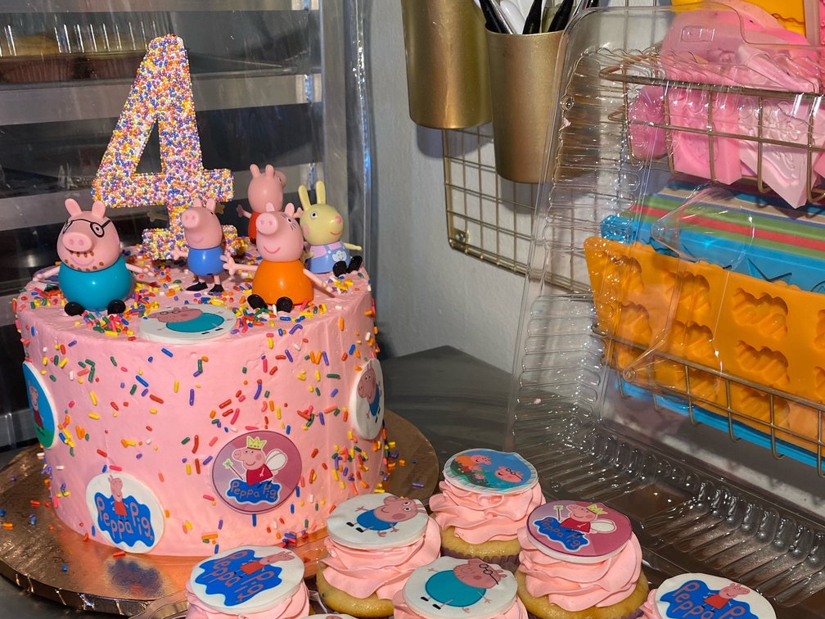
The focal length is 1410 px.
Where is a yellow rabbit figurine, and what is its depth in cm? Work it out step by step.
Pixel: (326, 235)
Edge pixels: (304, 186), (339, 276)
Size in the image = √((339 − 304)² + (276 − 186)²) = 97 px
Physical size ≈ 5.3 cm
Distance = focal length × physical size ÷ size in the image = 1410 × 5.3 ÷ 97 = 77.0 cm
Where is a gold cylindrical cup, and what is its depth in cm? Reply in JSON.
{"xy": [445, 59], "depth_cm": 80.8}
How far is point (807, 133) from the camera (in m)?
0.55
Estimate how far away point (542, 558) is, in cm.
66.0
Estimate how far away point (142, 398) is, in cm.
68.3
